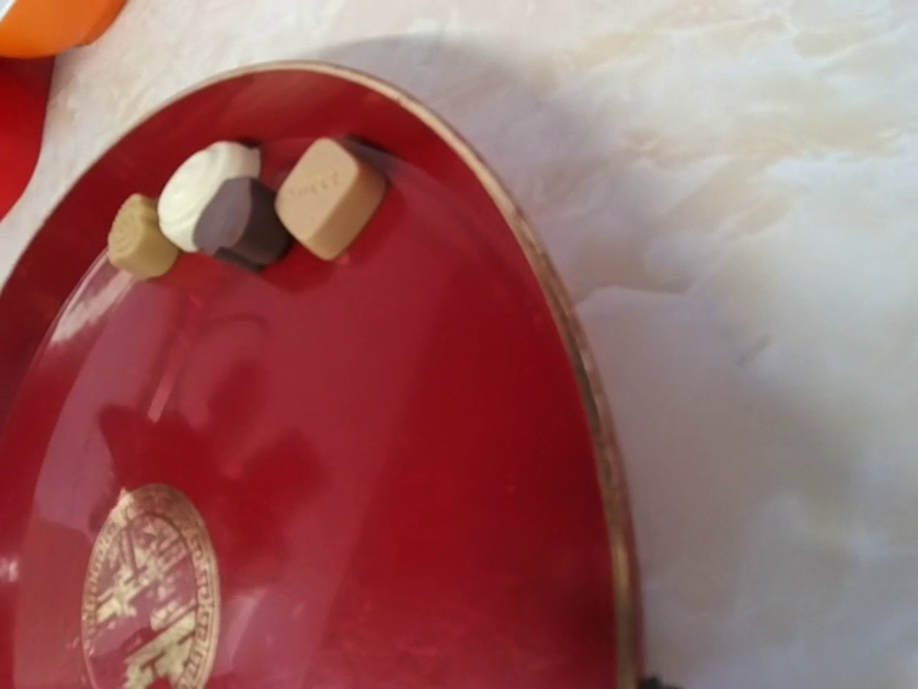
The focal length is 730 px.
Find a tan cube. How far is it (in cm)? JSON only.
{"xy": [333, 193], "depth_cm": 17.2}
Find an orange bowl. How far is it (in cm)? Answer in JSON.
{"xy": [36, 27], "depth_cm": 31.3}
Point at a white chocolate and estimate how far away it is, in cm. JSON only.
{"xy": [224, 161], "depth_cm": 20.6}
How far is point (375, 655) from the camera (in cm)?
14.1
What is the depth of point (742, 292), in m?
0.12
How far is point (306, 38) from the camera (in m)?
0.23
